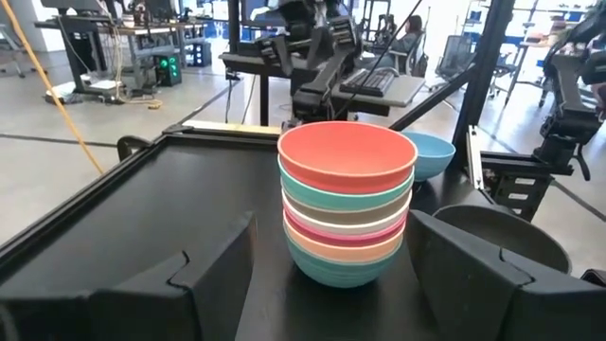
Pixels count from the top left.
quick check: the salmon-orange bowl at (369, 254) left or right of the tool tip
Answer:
Right, judging by the image.
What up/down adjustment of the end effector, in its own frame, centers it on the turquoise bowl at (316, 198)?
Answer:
It's 6.8 cm down in the gripper's frame.
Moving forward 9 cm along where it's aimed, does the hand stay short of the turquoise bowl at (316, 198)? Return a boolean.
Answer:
true
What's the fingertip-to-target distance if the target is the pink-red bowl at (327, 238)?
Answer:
About 21.4 cm straight-line.
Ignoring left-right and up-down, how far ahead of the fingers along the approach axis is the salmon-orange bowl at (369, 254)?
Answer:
The salmon-orange bowl at (369, 254) is 18.2 cm ahead.
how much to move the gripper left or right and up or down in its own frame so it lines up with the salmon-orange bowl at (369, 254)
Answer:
Shift 5.8 cm right and 13.7 cm down.
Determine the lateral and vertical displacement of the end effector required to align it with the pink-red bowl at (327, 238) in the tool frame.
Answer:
You'd move 1.2 cm right and 11.6 cm down.
